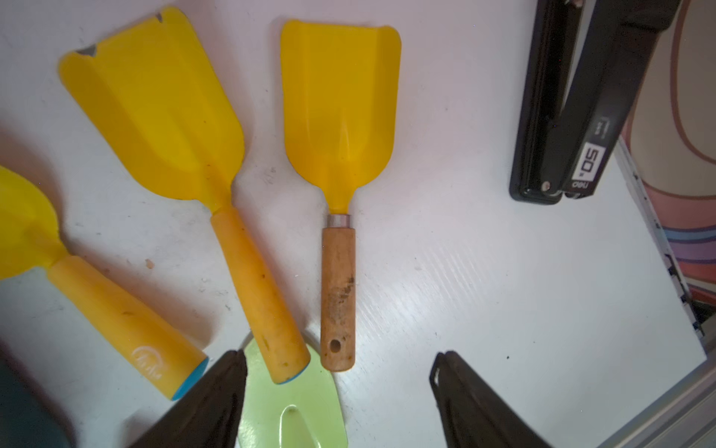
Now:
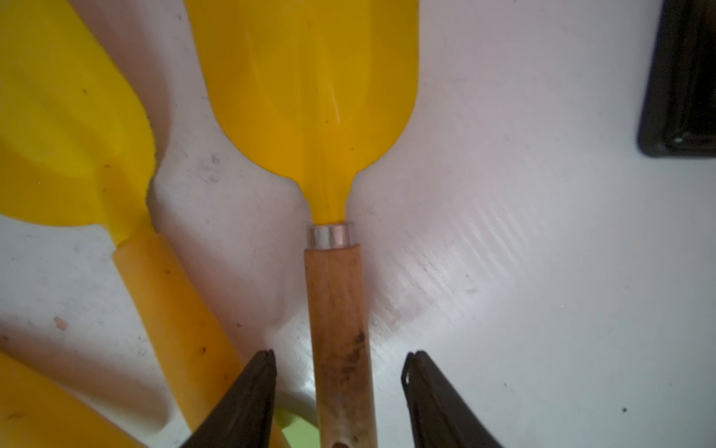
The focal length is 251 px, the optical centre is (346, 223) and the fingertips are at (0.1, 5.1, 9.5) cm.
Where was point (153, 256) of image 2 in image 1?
[232, 221]
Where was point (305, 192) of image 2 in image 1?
[326, 194]
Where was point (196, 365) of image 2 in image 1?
[259, 283]
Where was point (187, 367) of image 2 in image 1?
[254, 284]
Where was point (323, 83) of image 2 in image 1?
[343, 138]
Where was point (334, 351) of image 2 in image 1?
[336, 285]
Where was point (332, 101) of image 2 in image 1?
[348, 148]
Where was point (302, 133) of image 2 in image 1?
[329, 163]
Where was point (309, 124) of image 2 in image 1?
[334, 158]
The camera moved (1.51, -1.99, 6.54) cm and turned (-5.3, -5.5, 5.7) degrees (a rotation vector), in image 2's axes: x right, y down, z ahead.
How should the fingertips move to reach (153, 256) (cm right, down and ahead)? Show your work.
Same point in image 1: (232, 221)
Lens distortion: small
With the camera's turn undone = (232, 221) rotated by (5.3, 5.5, -5.7) degrees = (259, 208)
Disparity in x = 259 − 153 = 106 px
Pixels from centre = 259 − 346 = -87 px
Depth = (focal length × move right − pixels from centre × move ahead) / disparity = (251 × 1.51 − (-87) × 6.54) / 106 = (379.01 − (-568.98)) / 106 = 947.99 / 106 = 8.9 cm
Right of the camera = (x − centre x) × depth / focal length = (153 − 346) × 8.9 / 251 = -6.8 cm
Down from the camera = (y − centre y) × depth / focal length = (256 − 223) × 8.9 / 251 = 1.2 cm
Offset = (right, down, depth) − fingertips = (-6.8, 1.2, 8.9) − (0.1, 5.1, 9.5) = (-6.9, -3.9, -0.6) cm
Between the fingers? no
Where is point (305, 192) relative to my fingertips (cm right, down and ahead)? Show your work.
Same point in image 1: (326, 194)
Lens distortion: small
With the camera's turn undone = (326, 194) rotated by (5.3, 5.5, -5.7) degrees = (346, 171)
Disparity in x = 346 − 305 = 41 px
Pixels from centre = 346 − 346 = 0 px
Depth = (focal length × move right − pixels from centre × move ahead) / disparity = (251 × 1.51 − 0 × 6.54) / 41 = (379.01 − 0) / 41 = 379.01 / 41 = 9.2 cm
Right of the camera = (x − centre x) × depth / focal length = (305 − 346) × 9.2 / 251 = -1.5 cm
Down from the camera = (y − centre y) × depth / focal length = (192 − 223) × 9.2 / 251 = -1.1 cm
Offset = (right, down, depth) − fingertips = (-1.5, -1.1, 9.2) − (0.1, 5.1, 9.5) = (-1.6, -6.2, -0.3) cm
Between the fingers? no
